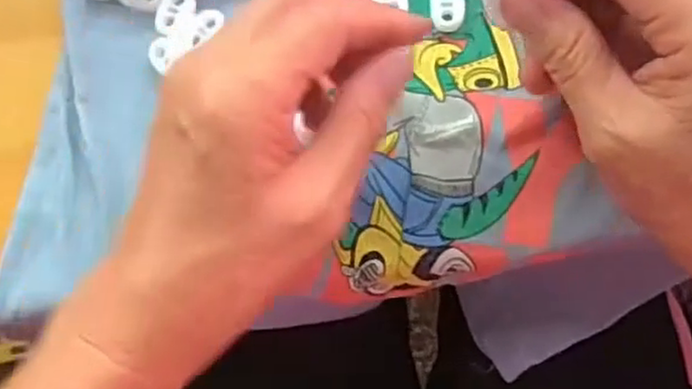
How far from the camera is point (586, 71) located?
222mm

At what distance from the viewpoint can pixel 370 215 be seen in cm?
28.9

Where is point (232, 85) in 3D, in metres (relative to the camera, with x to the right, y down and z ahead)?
(-0.033, -0.032, 0.199)

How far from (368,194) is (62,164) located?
0.131 meters

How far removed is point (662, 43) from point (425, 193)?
0.116 metres

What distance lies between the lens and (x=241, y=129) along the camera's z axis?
20.1 centimetres

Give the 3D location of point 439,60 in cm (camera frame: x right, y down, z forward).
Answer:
(4.2, -6.0, 29.3)

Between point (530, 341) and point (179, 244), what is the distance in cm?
26.2

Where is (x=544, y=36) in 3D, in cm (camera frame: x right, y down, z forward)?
(7.1, -5.6, 22.9)

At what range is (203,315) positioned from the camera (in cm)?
21.5

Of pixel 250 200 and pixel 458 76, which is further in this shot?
pixel 458 76

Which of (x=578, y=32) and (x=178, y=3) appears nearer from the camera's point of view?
(x=578, y=32)

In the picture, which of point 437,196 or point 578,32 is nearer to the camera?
point 578,32

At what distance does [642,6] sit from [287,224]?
132 mm

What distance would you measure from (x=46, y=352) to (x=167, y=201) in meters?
0.062

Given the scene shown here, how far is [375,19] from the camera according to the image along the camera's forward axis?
220mm

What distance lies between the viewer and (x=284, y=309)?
0.358 meters

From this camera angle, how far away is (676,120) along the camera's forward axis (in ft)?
0.680

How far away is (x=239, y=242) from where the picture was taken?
20.8cm

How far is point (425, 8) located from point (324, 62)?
0.344 ft

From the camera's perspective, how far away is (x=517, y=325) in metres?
0.413
